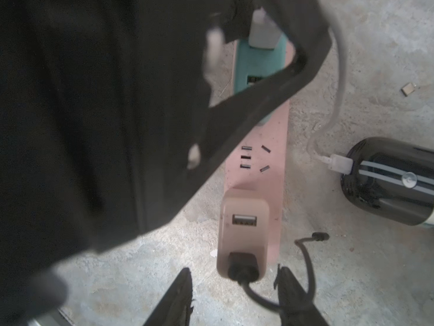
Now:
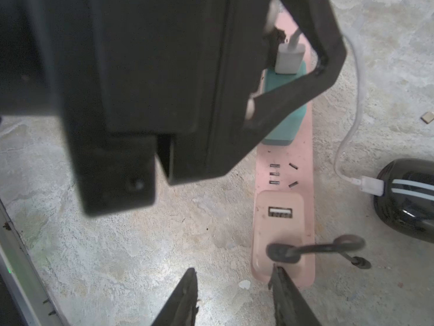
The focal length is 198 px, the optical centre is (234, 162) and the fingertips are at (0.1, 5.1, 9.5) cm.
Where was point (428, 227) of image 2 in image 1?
[383, 205]
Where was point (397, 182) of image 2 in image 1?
[365, 163]
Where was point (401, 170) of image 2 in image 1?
[371, 150]
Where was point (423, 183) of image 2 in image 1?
[388, 166]
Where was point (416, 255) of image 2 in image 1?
[369, 224]
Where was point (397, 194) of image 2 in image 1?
[363, 175]
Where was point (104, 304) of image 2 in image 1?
[79, 275]
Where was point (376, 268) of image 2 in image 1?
[334, 236]
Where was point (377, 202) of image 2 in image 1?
[344, 179]
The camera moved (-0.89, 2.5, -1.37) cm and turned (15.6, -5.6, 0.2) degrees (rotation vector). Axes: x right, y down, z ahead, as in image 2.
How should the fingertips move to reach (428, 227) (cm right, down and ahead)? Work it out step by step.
Same point in image 1: (383, 205)
Lens distortion: small
With the camera's turn undone = (383, 205) rotated by (-15.6, 5.6, -0.2) degrees = (436, 273)
Parallax in y = 273 - 227 = 46 px
Pixels from centre = 273 - 162 = 111 px
Depth = (focal length · move down - pixels from centre · move ahead) / parallax = (198 · 2.5 - 111 · (-1.37)) / 46 = (495 - (-152.07)) / 46 = 647.07 / 46 = 14.1 cm
Right of the camera ≈ 13.9 cm
Down from the camera ≈ 4.3 cm
Offset = (right, down, depth) - fingertips = (13.9, 4.3, 14.1) - (0.1, 5.1, 9.5) = (13.8, -0.8, 4.6) cm
Would the fingertips close on that exact spot? no
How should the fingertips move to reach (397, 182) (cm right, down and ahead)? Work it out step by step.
Same point in image 1: (365, 163)
Lens distortion: small
With the camera's turn undone = (365, 163) rotated by (-15.6, 5.6, -0.2) degrees = (401, 220)
Parallax in y = 220 - 182 = 38 px
Pixels from centre = 220 - 162 = 58 px
Depth = (focal length · move down - pixels from centre · move ahead) / parallax = (198 · 2.5 - 58 · (-1.37)) / 38 = (495 - (-79.46)) / 38 = 574.46 / 38 = 15.1 cm
Right of the camera = (x - centre x) · depth / focal length = (397 - 234) · 15.1 / 198 = 12.4 cm
Down from the camera = (y - centre y) · depth / focal length = (182 - 162) · 15.1 / 198 = 1.5 cm
Offset = (right, down, depth) - fingertips = (12.4, 1.5, 15.1) - (0.1, 5.1, 9.5) = (12.3, -3.6, 5.6) cm
Would the fingertips close on that exact spot? no
